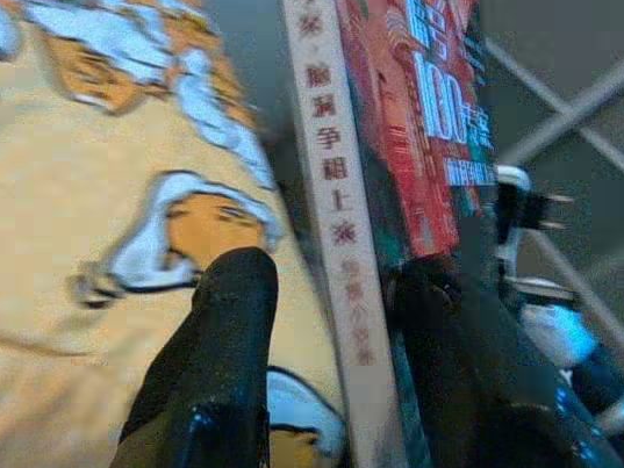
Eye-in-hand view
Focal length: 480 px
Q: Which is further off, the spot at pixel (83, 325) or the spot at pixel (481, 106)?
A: The spot at pixel (83, 325).
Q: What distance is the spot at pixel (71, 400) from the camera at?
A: 30.5 centimetres.
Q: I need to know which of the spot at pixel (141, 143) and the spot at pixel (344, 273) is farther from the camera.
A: The spot at pixel (141, 143).
